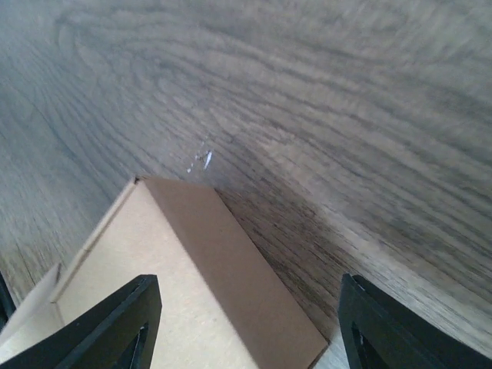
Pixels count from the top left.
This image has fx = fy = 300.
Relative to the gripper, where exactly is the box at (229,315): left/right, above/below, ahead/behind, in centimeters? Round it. 1 to the left / 2 down / 1 forward
